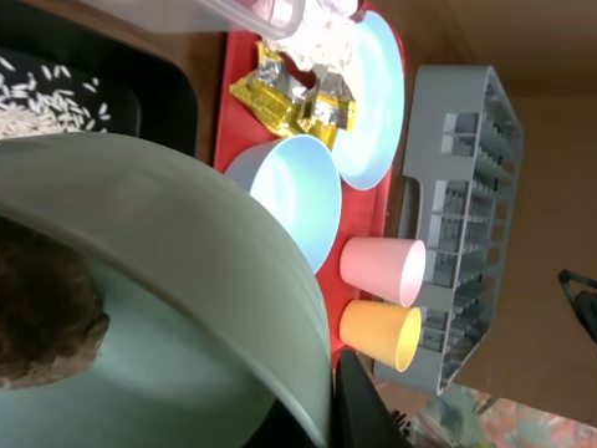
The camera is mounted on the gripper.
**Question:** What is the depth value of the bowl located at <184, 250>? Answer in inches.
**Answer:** 2.6 inches

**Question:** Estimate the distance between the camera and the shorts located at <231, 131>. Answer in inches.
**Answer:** shorts not found

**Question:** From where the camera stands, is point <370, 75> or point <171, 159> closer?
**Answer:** point <171, 159>

